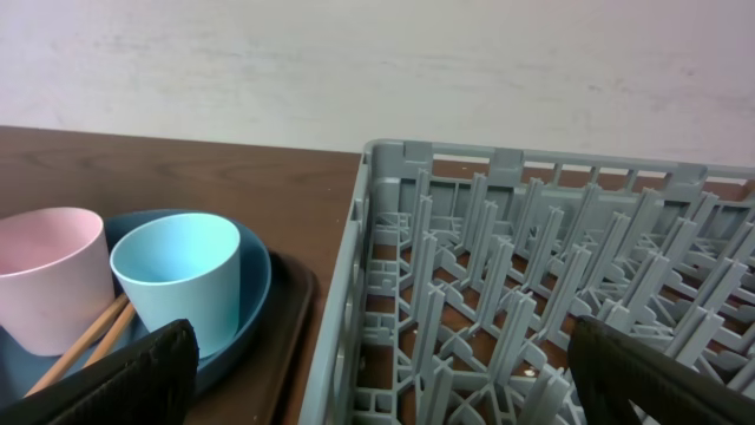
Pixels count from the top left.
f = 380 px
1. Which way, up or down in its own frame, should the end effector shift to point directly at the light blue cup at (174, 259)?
down
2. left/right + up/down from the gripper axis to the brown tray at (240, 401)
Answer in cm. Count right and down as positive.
[-8.8, 14.4]
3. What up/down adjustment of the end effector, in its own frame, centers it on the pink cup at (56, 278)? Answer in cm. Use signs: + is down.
6.0
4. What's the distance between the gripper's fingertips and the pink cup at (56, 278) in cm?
23.2
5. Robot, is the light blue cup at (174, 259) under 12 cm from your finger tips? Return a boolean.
False
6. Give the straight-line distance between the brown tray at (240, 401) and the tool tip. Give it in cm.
19.6
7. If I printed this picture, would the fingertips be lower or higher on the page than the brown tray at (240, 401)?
Higher
